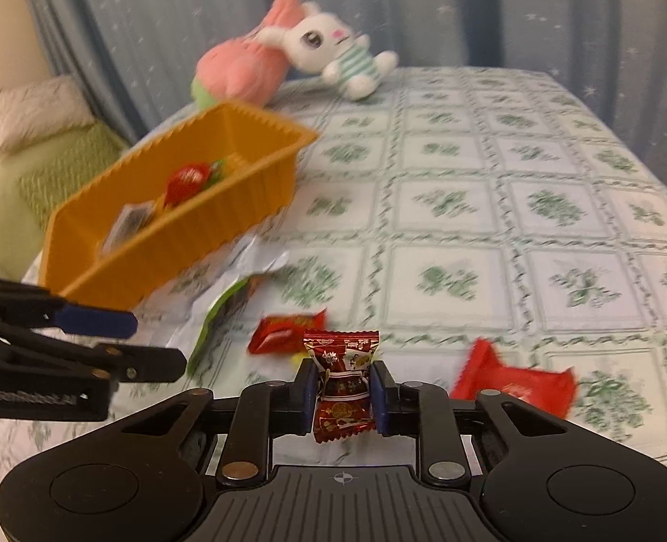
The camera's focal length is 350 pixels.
Prompt: From where this photo was taken, how far away is the dark red printed candy wrapper near (344, 383)?
Response: approximately 13 cm

Prompt: From where this photo was taken, how far away is point (523, 83)?
Response: approximately 47 cm

Prompt: From where this photo was taken, how far away is point (249, 329)?
Response: approximately 23 cm

Prompt: From where this photo was taken, how far away is point (547, 269)?
Response: approximately 21 cm

Prompt: From where this photo was taken, how far away is point (384, 188)?
Response: approximately 31 cm

Prompt: From where this photo was taken, how far away is point (418, 183)?
Response: approximately 31 cm

